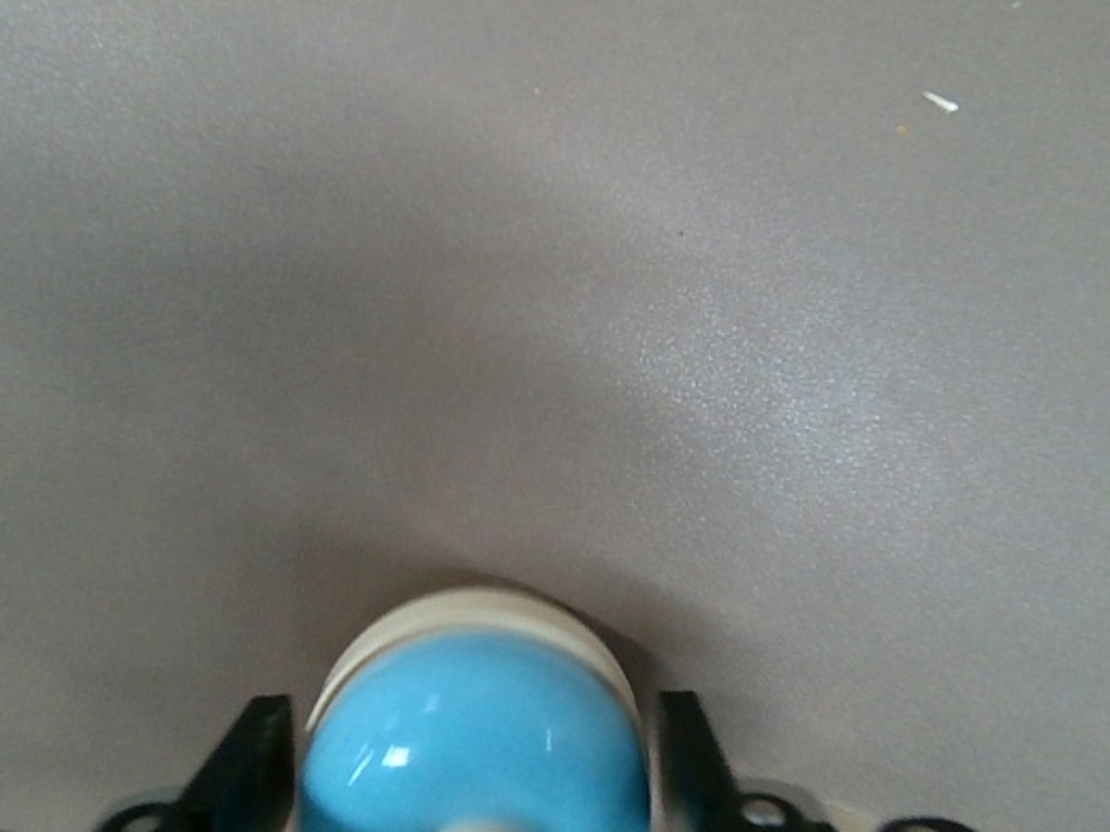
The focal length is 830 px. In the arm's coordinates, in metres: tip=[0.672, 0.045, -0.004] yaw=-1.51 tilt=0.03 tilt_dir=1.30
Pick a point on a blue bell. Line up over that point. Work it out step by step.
Blue bell: pixel (474, 779)
Spot straight below the gripper: (473, 724)
Gap right in the image ~ 0.004 m
Gap up in the image ~ 0.011 m (measured in the arm's xy plane; from this camera angle, the point appears below the landing spot)
Image right, in the arm's axes = (cos(yaw), sin(yaw)) = (cos(-1.51), sin(-1.51)) = (0.061, -0.998)
Image up, in the arm's axes = (-sin(yaw), cos(yaw)) = (0.998, 0.061)
Move = gap right * image right + gap up * image up = 0.004 * (0.061, -0.998) + 0.011 * (0.998, 0.061) = (0.011, -0.003) m
Goal = tip + move = (0.672, 0.045) + (0.011, -0.003) = (0.683, 0.042) m
Distance to move = sqrt(0.011**2 + (-0.003)**2) = 0.011 m
Lined up already (within 0.02 m)? 0.011 < 0.02, so yes
